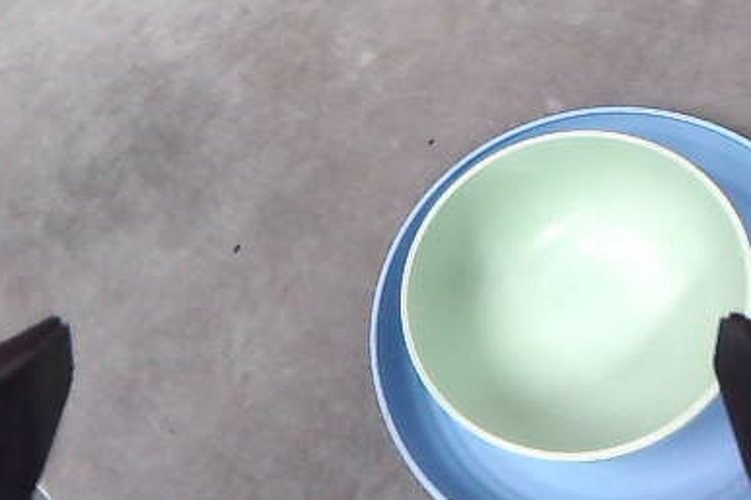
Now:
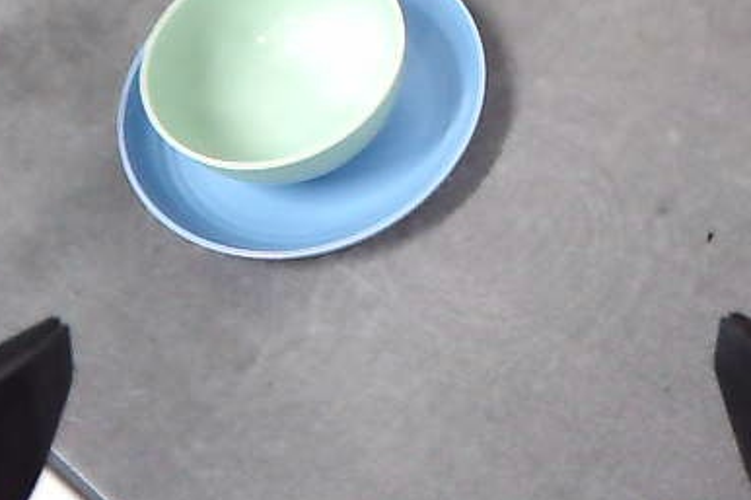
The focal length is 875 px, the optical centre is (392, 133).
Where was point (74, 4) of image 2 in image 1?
[156, 127]
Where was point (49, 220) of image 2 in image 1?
[142, 354]
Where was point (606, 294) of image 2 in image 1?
hidden
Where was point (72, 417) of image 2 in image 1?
out of view
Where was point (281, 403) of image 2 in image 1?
out of view
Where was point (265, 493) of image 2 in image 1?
out of view
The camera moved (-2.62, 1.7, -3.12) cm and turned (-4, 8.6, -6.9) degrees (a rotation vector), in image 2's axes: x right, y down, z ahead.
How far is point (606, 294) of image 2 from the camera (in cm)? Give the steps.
Same point in image 1: hidden, so can't triangulate
Estimated depth ≈ 40.1 cm
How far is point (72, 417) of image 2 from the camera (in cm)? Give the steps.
Same point in image 1: out of view, so can't triangulate
Estimated depth ≈ 41.4 cm
